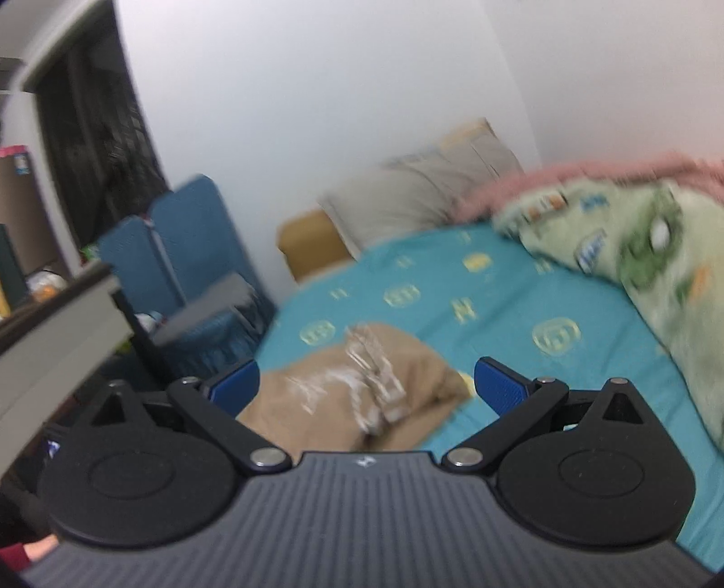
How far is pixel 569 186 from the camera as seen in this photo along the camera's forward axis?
63.6cm

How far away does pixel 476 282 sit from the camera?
67.2 cm

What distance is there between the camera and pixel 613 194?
1.718 ft

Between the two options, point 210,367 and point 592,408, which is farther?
point 210,367

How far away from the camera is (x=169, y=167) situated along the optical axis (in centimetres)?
122.7

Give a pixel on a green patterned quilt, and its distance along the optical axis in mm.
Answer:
[633, 253], 393 mm

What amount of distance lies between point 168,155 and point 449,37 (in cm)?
127.1

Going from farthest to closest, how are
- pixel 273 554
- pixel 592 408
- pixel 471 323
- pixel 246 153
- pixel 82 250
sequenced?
pixel 82 250
pixel 246 153
pixel 471 323
pixel 592 408
pixel 273 554

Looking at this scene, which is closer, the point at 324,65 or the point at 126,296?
the point at 324,65

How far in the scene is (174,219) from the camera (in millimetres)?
1259

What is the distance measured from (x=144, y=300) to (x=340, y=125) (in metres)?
1.17

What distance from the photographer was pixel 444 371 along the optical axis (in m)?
0.42

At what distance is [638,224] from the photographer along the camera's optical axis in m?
0.40

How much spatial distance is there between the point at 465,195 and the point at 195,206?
41.71 inches

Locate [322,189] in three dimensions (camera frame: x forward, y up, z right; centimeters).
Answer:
(126.0, 35.4, -17.7)

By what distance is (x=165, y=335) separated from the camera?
105.6cm

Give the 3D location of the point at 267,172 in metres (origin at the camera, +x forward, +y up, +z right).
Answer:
(1.240, 0.430, -0.399)

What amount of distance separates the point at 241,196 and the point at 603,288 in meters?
1.27
